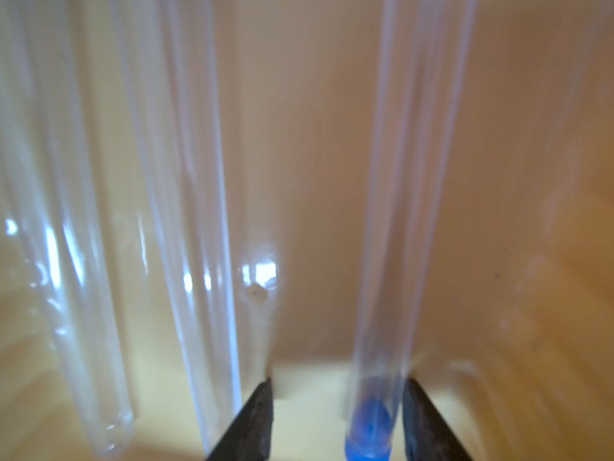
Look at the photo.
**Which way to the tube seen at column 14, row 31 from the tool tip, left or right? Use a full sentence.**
The side of the gripper that the tube seen at column 14, row 31 is on is the left.

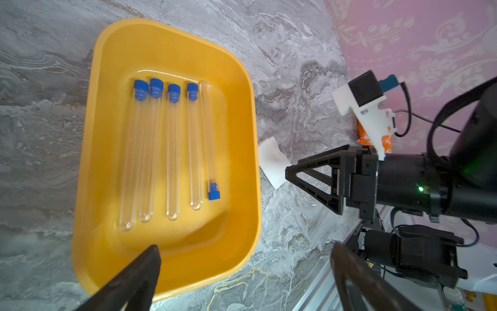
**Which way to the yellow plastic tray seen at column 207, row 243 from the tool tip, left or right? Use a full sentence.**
The side of the gripper that the yellow plastic tray seen at column 207, row 243 is on is the left.

